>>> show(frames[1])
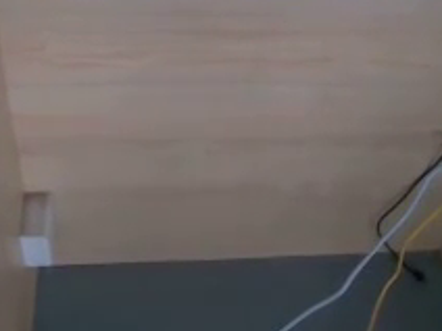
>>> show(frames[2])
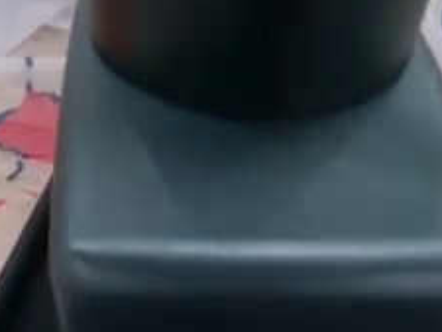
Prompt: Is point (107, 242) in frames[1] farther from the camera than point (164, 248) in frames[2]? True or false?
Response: True

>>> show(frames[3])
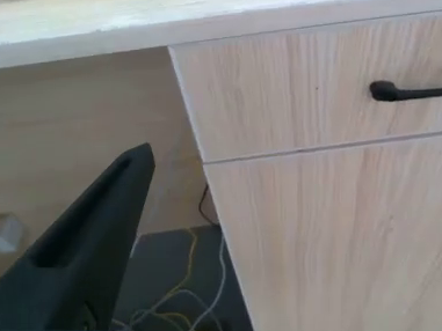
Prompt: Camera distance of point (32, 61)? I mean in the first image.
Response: Around 0.829 m

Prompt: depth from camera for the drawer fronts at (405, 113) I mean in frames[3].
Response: Around 0.337 m

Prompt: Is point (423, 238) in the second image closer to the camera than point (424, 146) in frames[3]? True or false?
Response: True

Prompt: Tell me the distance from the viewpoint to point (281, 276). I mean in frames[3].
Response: Around 0.591 m

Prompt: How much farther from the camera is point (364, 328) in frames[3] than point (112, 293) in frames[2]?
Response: 0.765 m

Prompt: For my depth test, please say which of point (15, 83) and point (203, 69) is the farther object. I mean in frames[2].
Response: Point (15, 83)

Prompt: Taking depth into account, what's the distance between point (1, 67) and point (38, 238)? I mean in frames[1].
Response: Around 0.304 m

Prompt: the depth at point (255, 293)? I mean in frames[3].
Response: Around 0.632 m

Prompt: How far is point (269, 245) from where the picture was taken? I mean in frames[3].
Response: Around 0.522 m

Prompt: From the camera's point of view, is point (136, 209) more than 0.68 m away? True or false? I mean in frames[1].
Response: True

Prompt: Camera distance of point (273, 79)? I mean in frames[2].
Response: Around 0.058 m

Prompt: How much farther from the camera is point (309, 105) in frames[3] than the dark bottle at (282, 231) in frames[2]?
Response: 0.270 m

